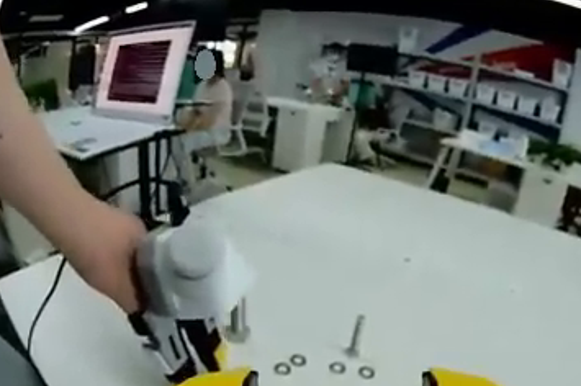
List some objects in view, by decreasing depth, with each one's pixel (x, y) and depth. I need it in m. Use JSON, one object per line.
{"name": "white desk", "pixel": [308, 134], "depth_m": 3.579}
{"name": "white cabinet", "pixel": [540, 195], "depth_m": 2.531}
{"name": "white laptop", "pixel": [141, 72], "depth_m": 0.709}
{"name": "white desk", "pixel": [105, 152], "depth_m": 0.535}
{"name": "metal bolt", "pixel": [238, 331], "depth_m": 0.397}

